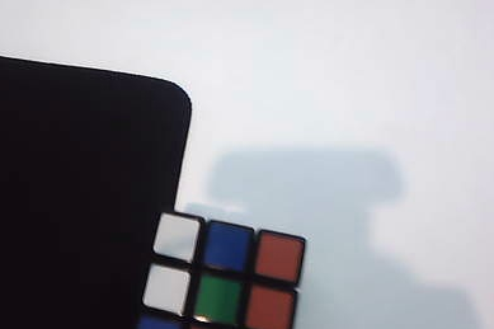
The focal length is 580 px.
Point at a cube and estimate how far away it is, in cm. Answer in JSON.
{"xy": [219, 300], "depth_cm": 21.0}
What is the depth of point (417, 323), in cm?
26.0
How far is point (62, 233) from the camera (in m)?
0.275
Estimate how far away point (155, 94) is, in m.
0.285
